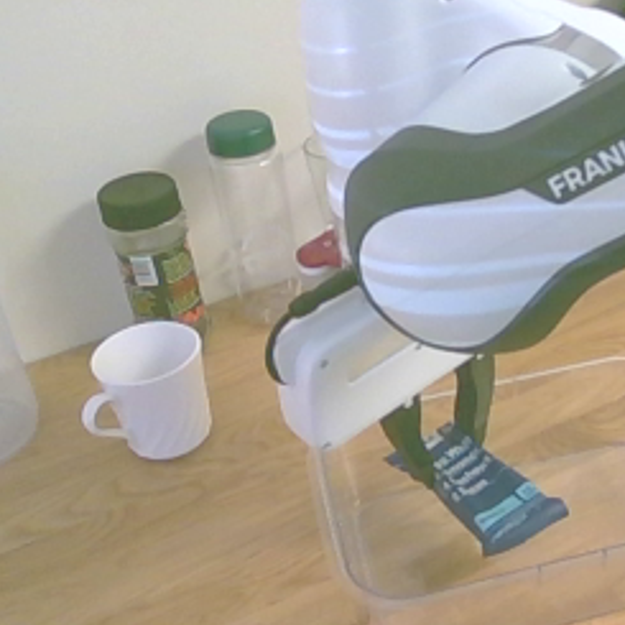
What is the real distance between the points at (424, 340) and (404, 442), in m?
0.24
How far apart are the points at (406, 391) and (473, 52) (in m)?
0.21
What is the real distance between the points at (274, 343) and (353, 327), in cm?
4.2
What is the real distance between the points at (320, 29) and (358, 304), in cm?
15.1
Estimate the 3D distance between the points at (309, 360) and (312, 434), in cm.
5.0
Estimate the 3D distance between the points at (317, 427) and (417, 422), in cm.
8.7
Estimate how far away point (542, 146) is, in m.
0.33
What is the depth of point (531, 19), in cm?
42.4
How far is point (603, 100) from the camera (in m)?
0.32
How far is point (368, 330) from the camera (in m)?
0.54
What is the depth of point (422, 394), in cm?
60.6
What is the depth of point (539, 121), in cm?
33.9
